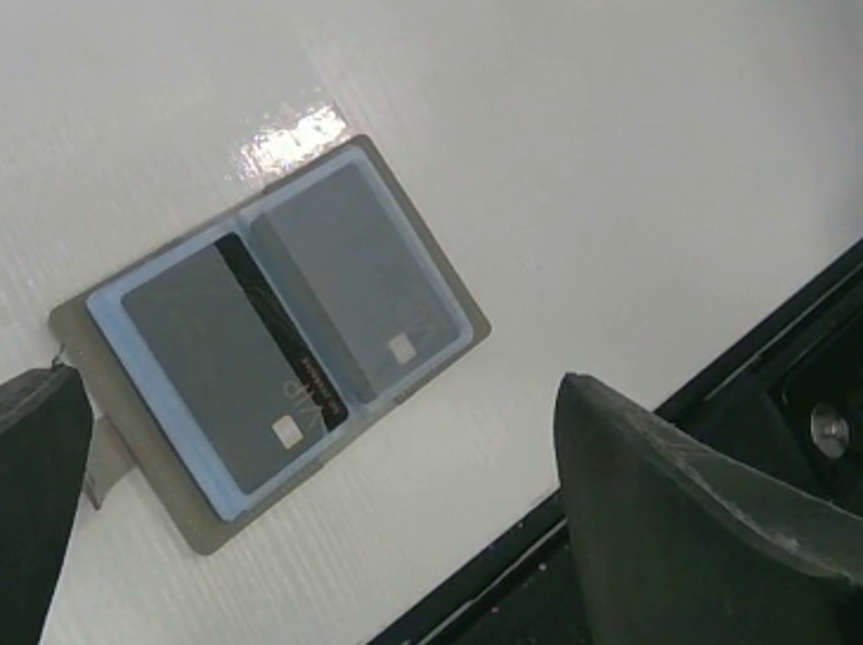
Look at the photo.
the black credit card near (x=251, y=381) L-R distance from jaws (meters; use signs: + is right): -0.033
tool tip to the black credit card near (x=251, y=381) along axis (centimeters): 10.6
